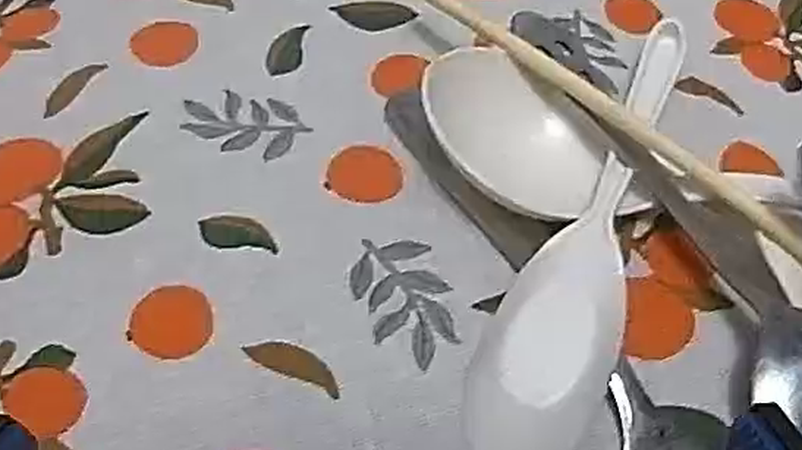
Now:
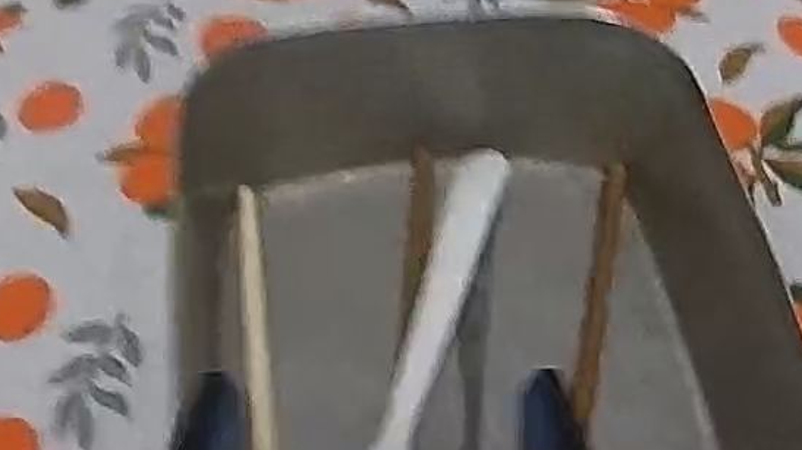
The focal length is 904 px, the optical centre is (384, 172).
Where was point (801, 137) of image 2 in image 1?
[117, 166]
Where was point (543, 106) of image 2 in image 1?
out of view
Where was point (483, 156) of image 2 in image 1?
out of view
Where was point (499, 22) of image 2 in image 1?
out of view
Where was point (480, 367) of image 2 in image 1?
out of view
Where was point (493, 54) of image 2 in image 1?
out of view
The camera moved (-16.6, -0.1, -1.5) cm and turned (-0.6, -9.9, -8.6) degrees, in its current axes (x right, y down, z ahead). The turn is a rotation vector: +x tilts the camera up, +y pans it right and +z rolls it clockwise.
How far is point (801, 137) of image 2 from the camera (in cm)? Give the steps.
In image 1: (117, 166)
Lens distortion: too large to triangulate
Depth by eye ≈ 27.0 cm
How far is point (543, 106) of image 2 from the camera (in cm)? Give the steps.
In image 1: out of view, so can't triangulate
Depth by eye ≈ 24.1 cm
